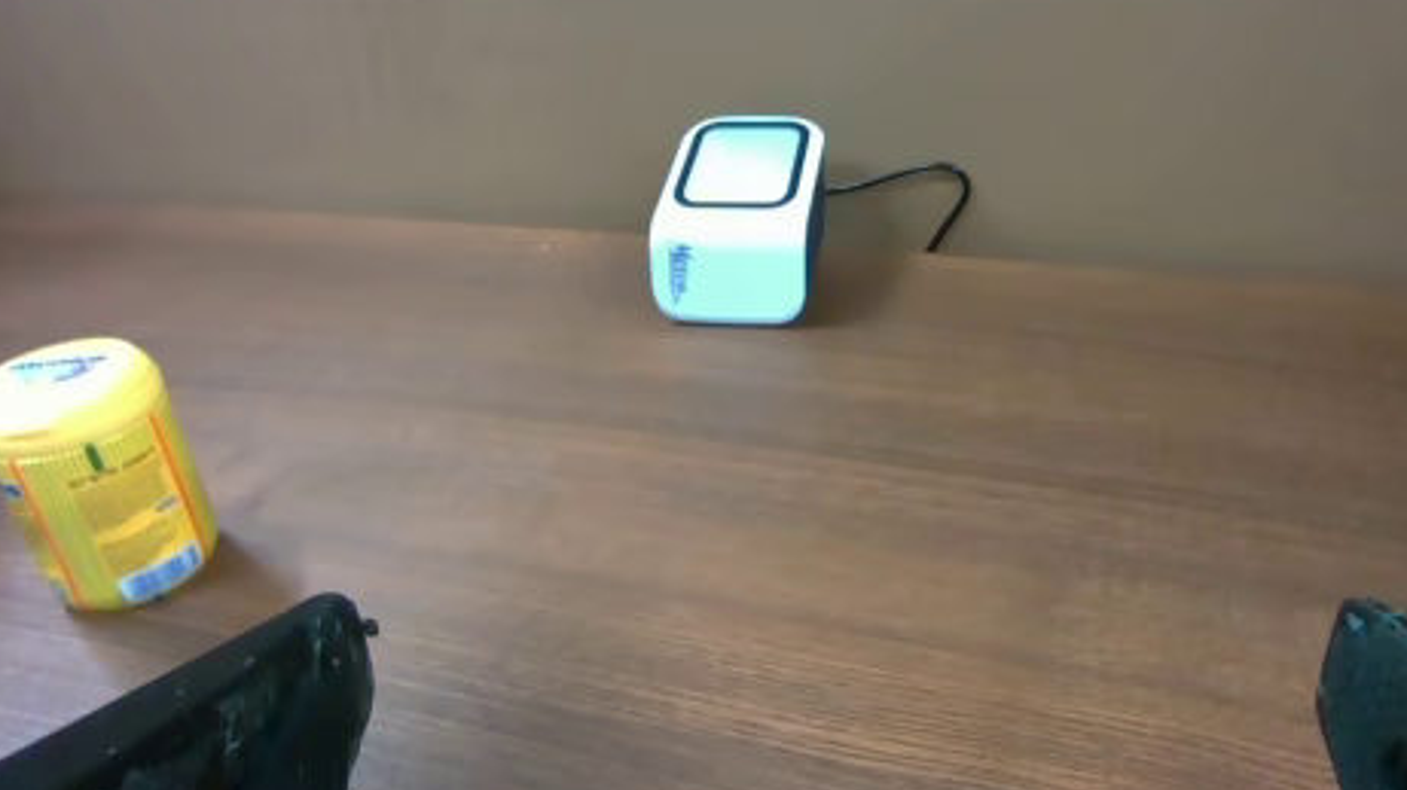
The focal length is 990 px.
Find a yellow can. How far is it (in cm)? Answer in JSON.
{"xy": [71, 422], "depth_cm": 33.6}
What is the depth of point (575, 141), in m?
0.697
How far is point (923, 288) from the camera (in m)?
0.596
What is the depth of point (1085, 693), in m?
0.316
